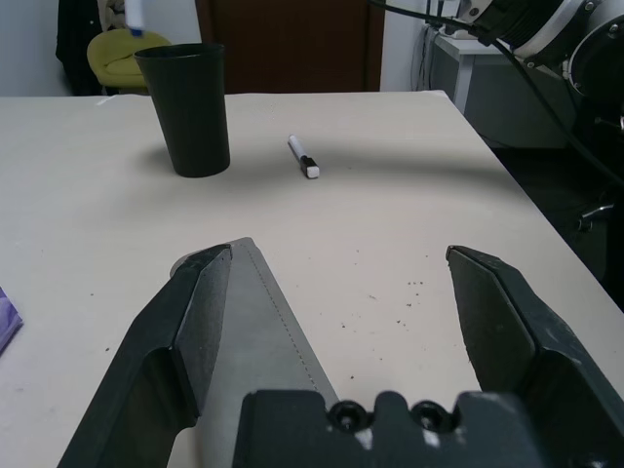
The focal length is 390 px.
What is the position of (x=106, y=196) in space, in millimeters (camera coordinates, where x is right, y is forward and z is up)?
(-203, 378, 39)

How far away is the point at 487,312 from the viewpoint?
0.097 meters

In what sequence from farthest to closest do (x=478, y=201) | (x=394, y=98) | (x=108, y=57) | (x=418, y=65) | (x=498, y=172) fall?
1. (x=418, y=65)
2. (x=108, y=57)
3. (x=394, y=98)
4. (x=498, y=172)
5. (x=478, y=201)

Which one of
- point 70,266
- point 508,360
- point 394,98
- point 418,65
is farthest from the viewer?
point 418,65

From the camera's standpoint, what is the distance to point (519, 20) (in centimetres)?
29.6

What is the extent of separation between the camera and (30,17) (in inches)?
65.02

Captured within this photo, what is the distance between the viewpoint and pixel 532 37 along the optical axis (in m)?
0.301

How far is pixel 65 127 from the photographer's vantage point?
0.571 meters

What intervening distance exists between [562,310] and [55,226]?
0.395m

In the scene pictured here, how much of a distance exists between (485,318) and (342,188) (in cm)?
28.4

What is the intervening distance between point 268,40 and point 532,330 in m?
1.939

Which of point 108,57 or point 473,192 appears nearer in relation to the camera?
point 473,192

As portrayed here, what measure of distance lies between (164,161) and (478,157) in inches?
14.14

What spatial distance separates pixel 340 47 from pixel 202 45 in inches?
61.35

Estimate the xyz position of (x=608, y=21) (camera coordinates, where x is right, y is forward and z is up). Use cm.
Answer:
(21.3, 27.2, 15.3)

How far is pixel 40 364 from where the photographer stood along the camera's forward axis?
211mm

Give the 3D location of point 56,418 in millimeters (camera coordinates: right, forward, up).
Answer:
(-124, 185, -89)

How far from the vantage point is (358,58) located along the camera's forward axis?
1.811 m

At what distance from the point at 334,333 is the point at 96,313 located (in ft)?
0.502

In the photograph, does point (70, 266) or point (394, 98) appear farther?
point (394, 98)

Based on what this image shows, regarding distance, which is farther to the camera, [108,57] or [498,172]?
[108,57]

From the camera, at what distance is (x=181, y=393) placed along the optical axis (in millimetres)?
83

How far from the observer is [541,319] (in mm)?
83
